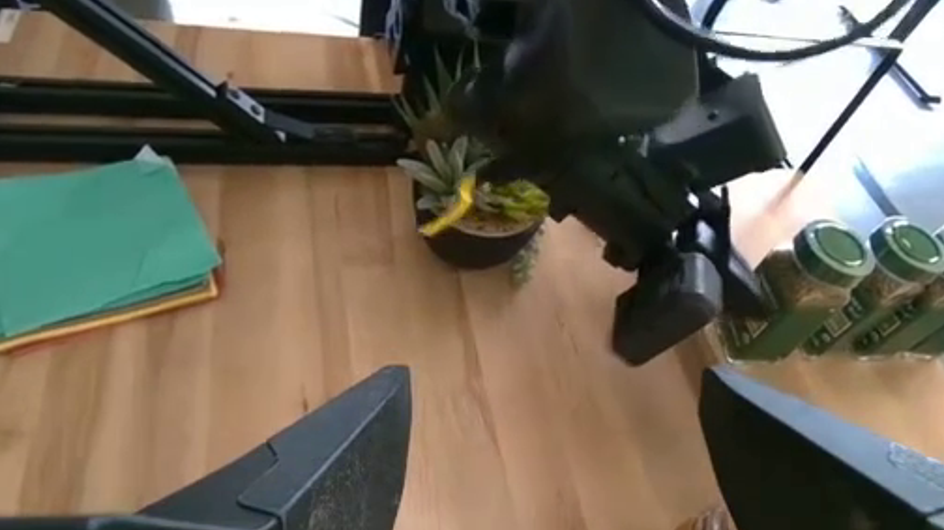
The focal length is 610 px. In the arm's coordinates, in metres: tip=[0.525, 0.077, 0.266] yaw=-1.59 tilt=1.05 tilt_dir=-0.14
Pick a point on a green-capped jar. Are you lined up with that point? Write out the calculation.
Green-capped jar: pixel (909, 253)
Spot straight below the gripper: below the image
Error right in the image ≈ 0.265 m
Error up in the image ≈ 0.191 m
Image right, in the arm's axes = (cos(yaw), sin(yaw)) = (cos(-1.59), sin(-1.59)) = (-0.019, -1.000)
Image up, in the arm's axes = (-sin(yaw), cos(yaw)) = (1.000, -0.019)
Move = error right × image right + error up × image up = 0.265 × (-0.019, -1.000) + 0.191 × (1.000, -0.019) = (0.186, -0.269) m
Goal = tip + move = (0.525, 0.077) + (0.186, -0.269) = (0.711, -0.192) m
Length of the move = √(0.186² + (-0.269)²) = 0.327 m
Lined up (within 0.02 m)? 0.327 ≥ 0.02, so no
